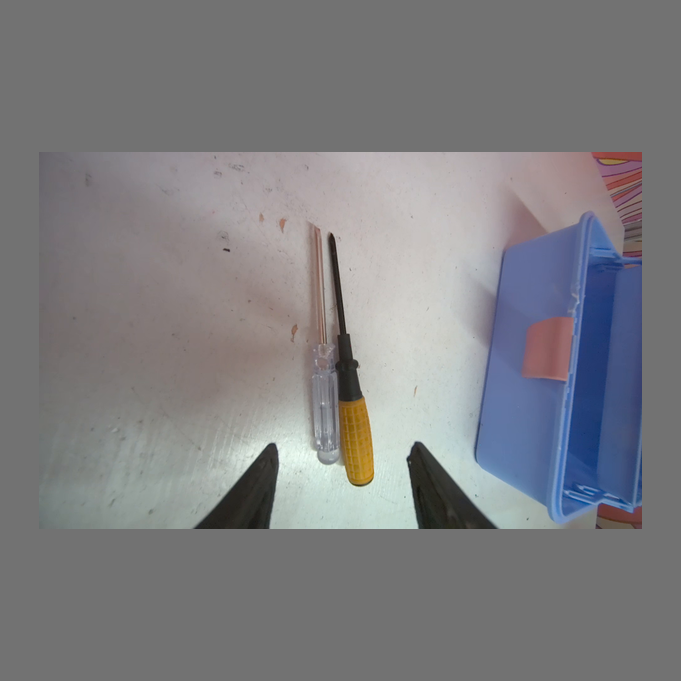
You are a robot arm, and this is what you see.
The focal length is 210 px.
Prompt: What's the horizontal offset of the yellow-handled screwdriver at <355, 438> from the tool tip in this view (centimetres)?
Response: 0.9 cm right

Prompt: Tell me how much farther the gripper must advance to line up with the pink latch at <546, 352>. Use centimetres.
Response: 8.8 cm

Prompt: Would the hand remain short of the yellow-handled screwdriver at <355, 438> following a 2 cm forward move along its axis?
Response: yep

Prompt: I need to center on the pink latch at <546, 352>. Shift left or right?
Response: right

